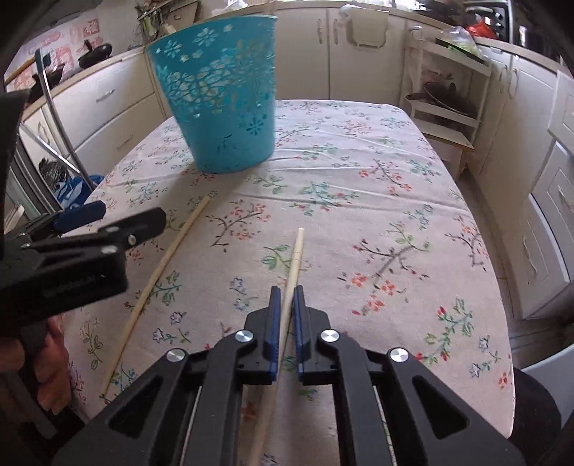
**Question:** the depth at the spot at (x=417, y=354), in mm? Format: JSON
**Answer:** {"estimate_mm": 98}

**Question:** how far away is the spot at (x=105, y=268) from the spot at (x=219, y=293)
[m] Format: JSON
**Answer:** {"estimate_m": 0.078}

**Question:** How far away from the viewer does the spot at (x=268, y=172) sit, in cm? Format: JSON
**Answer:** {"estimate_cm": 21.9}

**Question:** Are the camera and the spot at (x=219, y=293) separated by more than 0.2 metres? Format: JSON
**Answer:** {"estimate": false}

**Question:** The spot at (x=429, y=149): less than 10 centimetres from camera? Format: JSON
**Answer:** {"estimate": false}

